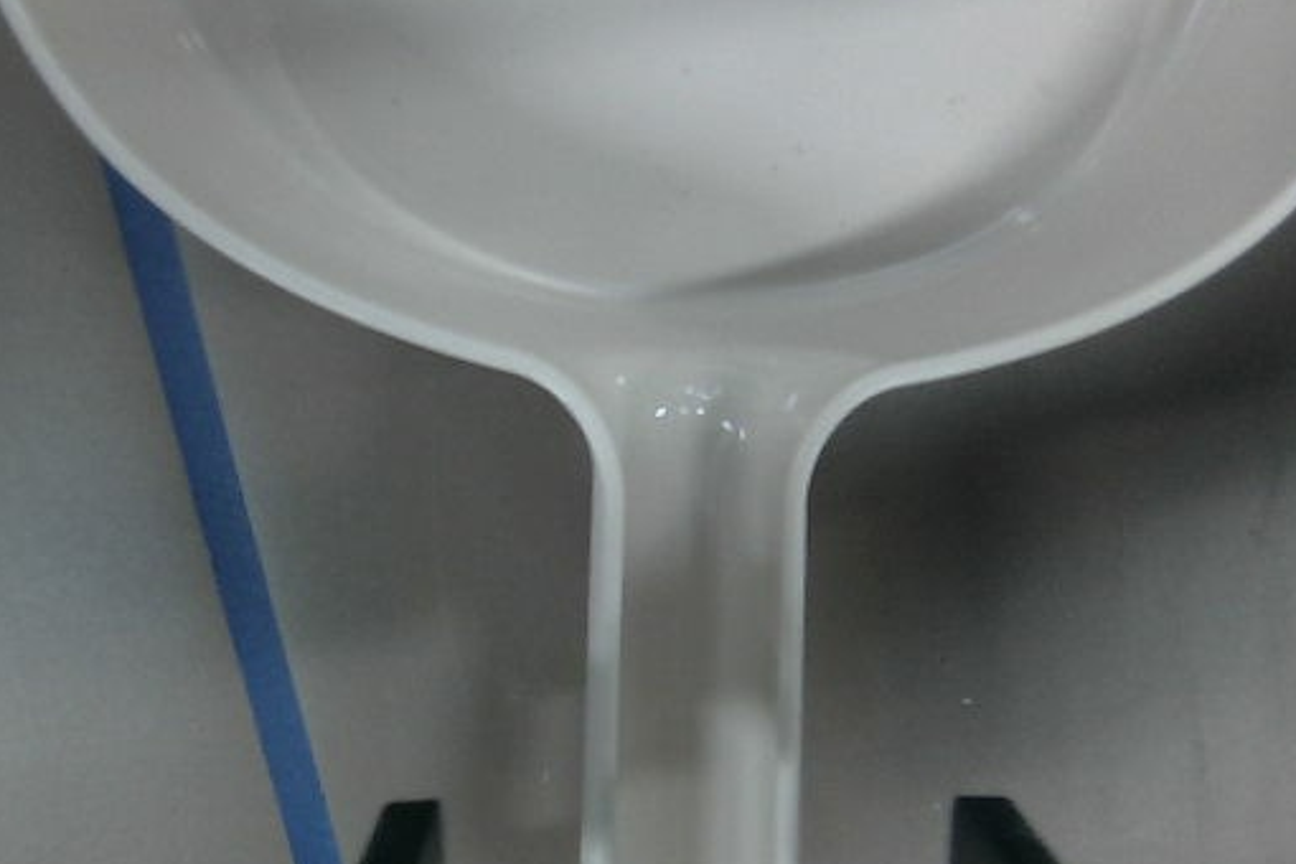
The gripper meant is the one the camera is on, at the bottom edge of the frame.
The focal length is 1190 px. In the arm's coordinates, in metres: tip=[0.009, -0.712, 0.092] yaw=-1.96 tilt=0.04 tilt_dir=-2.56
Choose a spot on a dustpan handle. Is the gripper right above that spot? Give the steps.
Dustpan handle: pixel (700, 712)
Spot straight below the gripper: (693, 796)
Offset right in the image ≈ 0.001 m
Offset up in the image ≈ 0.011 m
Image right, in the arm's axes = (cos(yaw), sin(yaw)) = (cos(-1.96), sin(-1.96)) = (-0.379, -0.925)
Image up, in the arm's axes = (-sin(yaw), cos(yaw)) = (0.925, -0.379)
Move = offset right * image right + offset up * image up = 0.001 * (-0.379, -0.925) + 0.011 * (0.925, -0.379) = (0.010, -0.005) m
New position = tip + move = (0.009, -0.712) + (0.010, -0.005) = (0.019, -0.717) m
Length of the move = sqrt(0.010^2 + (-0.005)^2) = 0.011 m
Lined up (within 0.02 m)? 0.011 < 0.02, so yes
